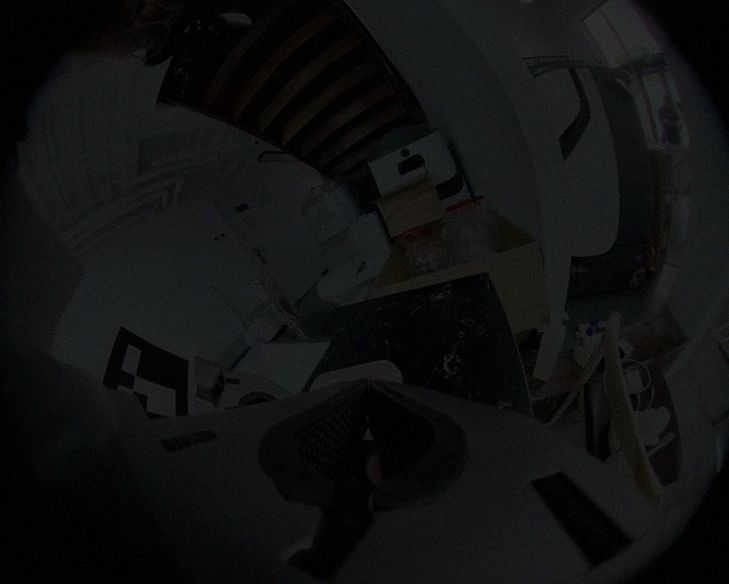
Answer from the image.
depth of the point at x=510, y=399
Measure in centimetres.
11.0 centimeters

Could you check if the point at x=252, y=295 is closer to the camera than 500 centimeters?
yes

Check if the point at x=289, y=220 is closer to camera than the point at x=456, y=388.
no

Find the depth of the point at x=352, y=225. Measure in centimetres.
95.7 centimeters

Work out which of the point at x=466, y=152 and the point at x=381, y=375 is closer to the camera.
the point at x=381, y=375

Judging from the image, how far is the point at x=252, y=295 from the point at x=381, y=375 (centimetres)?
257.1 centimeters

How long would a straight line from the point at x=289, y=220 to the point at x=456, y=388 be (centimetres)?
349.5 centimeters

